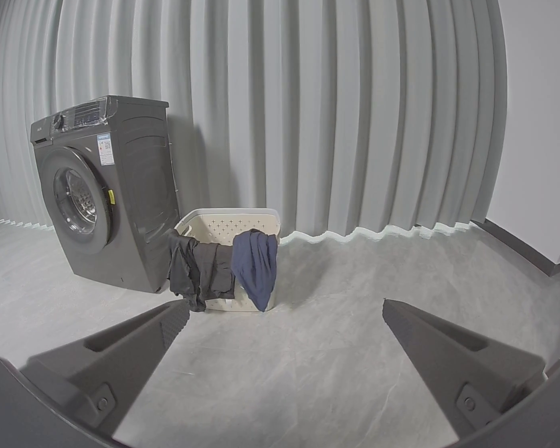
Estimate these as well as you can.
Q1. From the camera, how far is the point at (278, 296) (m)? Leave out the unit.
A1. 0.903

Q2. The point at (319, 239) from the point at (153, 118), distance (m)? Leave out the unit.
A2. 1.145

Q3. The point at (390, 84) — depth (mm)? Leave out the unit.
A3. 915

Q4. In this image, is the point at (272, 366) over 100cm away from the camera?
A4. No.

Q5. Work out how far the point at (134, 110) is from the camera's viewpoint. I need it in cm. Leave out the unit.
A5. 63.4

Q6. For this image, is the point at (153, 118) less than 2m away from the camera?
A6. Yes.

